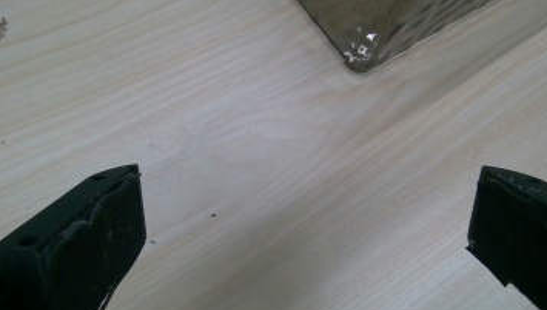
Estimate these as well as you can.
Input: Depth to the point at (188,73), please.
Output: 19.2 centimeters, roughly.
Input: I need the actual distance from the point at (518,296) to the point at (188,73), not the on-screen one.
Output: About 20.8 centimeters.
Input: Estimate the distance that separates the point at (435,156) and the point at (430,0).
Output: Estimated: 8.0 centimeters.
Input: Identify whichever of the point at (430,0) and the point at (435,156) lies farther from the camera.
Output: The point at (435,156) is more distant.
Input: How far does the point at (385,184) sit from the point at (167,136)?
Output: Approximately 11.9 centimeters.
Input: Find the depth of the point at (544,196).
Output: Estimated at 6.8 centimeters.
Input: Find the depth of the point at (385,184).
Output: It's 17.7 centimeters away.
Input: what is distance of the point at (518,296) to the camera
Output: About 16.2 centimeters.
